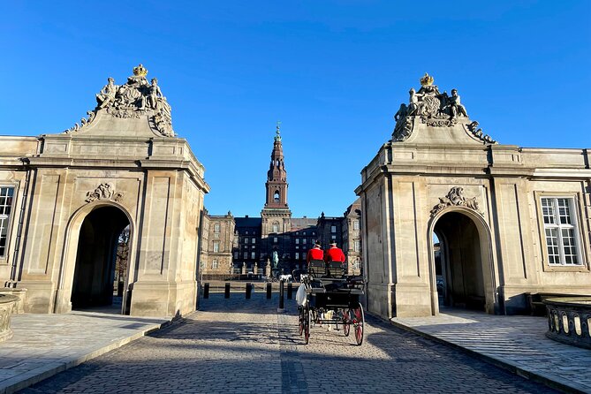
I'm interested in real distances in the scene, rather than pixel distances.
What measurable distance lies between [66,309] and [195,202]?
688 cm

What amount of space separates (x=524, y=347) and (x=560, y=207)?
11074 millimetres

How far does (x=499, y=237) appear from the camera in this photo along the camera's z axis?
50.2 ft

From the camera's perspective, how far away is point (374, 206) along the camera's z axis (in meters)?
17.4

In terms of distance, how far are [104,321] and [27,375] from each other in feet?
23.4

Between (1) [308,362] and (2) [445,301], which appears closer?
(1) [308,362]

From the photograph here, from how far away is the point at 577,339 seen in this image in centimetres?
814

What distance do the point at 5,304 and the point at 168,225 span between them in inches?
264

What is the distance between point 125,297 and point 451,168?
559 inches

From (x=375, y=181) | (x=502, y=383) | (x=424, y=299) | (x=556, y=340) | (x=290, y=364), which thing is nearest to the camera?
(x=502, y=383)

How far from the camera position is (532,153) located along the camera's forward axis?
662 inches

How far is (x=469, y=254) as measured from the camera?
18234 mm

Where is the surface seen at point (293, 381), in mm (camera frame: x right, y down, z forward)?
(-29, 2978, 5953)

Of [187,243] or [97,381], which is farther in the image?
[187,243]

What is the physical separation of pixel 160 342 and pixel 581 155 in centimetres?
1914

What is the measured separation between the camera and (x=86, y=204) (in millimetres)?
15062

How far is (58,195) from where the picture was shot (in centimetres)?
1502

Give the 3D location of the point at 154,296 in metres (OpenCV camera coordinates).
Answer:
(-5.32, 3.74, 13.86)

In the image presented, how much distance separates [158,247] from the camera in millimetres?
14438

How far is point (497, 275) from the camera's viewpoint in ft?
49.5

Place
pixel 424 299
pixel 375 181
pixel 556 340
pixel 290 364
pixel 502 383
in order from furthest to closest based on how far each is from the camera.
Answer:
1. pixel 375 181
2. pixel 424 299
3. pixel 556 340
4. pixel 290 364
5. pixel 502 383

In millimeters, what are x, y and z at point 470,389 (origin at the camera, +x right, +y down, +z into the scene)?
(2704, 2970, 5691)
